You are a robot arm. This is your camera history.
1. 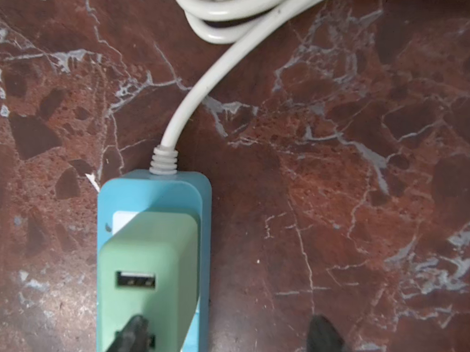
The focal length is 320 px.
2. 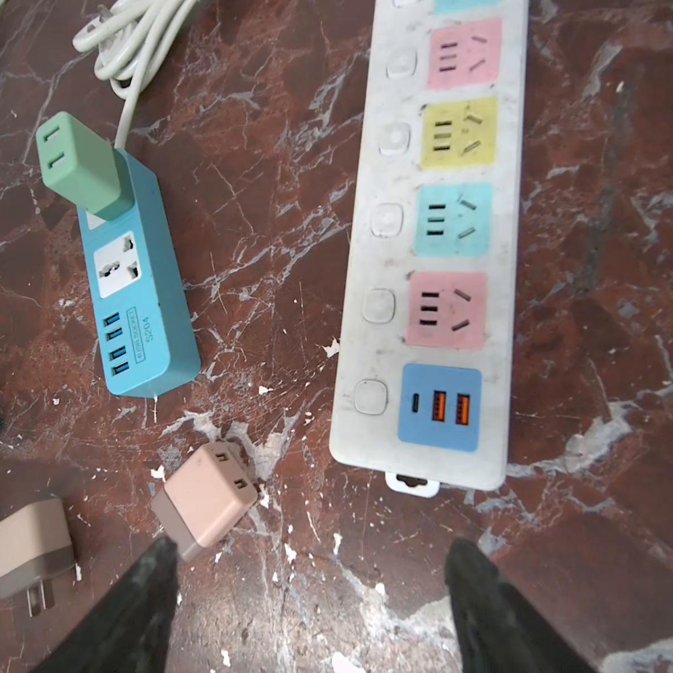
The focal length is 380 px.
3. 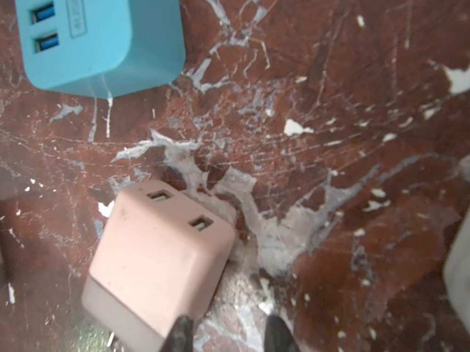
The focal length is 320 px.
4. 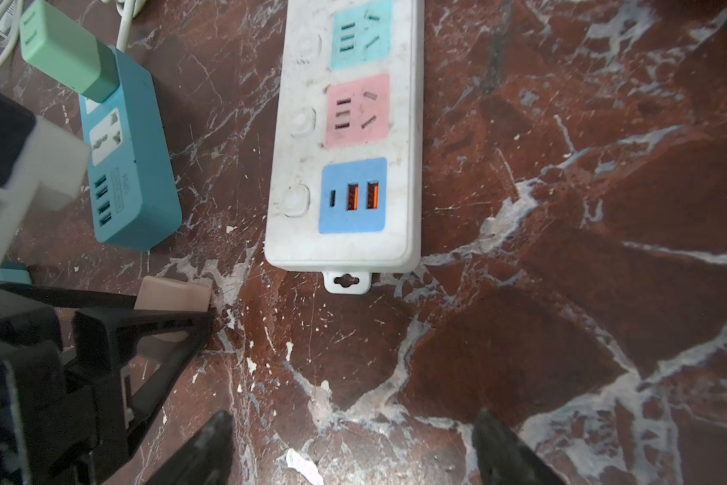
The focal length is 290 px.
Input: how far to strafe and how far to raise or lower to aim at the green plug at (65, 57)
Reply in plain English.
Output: Move 18.8 cm to the left and 11.1 cm up.
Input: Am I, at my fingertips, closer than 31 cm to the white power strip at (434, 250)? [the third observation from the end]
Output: yes
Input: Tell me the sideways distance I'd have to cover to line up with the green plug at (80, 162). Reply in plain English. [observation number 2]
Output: Just about 12.4 cm to the left.
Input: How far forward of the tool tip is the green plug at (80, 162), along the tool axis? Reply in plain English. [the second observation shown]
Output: Something like 17.2 cm.
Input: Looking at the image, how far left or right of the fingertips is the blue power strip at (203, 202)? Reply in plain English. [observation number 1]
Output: Best guess: 0.8 cm to the left.
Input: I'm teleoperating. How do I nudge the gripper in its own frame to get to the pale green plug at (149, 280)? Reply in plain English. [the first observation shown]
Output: Shift 2.2 cm to the left, 0.9 cm up and 0.9 cm forward.
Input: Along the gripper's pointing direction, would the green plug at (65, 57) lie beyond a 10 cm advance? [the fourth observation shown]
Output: yes
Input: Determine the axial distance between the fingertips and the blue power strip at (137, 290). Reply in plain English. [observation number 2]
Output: About 16.7 cm.
